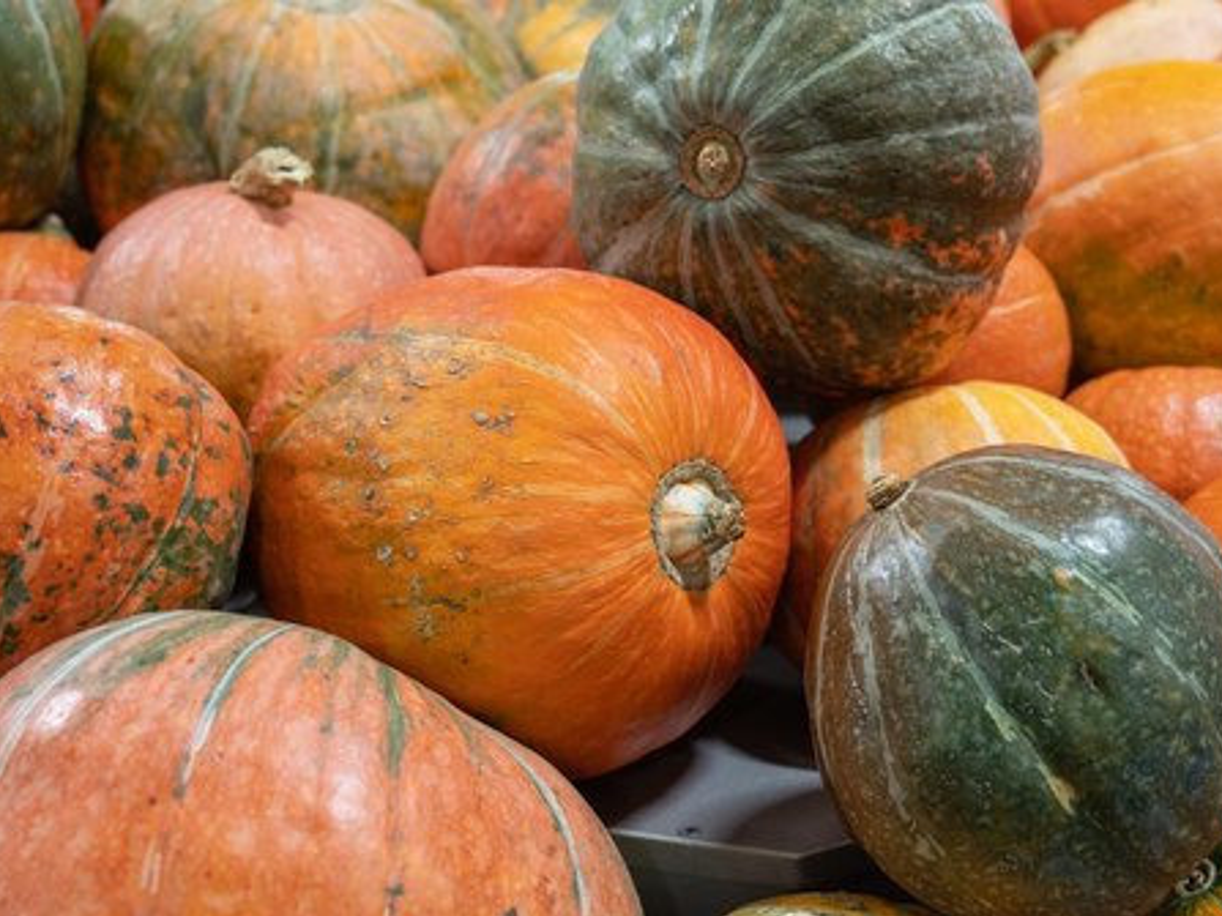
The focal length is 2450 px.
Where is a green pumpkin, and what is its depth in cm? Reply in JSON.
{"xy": [1032, 693], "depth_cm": 109.8}
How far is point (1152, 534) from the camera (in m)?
1.139
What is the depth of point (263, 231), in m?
1.361
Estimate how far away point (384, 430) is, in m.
1.186
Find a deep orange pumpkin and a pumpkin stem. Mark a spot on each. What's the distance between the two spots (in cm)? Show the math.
Deep orange pumpkin: pixel (528, 504), depth ≈ 117.9 cm
Pumpkin stem: pixel (695, 523), depth ≈ 122.3 cm
Difference in the image plane ≈ 7.9 cm
Depth difference = 122.3 - 117.9 = 4.4 cm
Distance = √(difference in the image plane² + depth difference²) = √(7.9² + 4.4²) = 9.0 cm
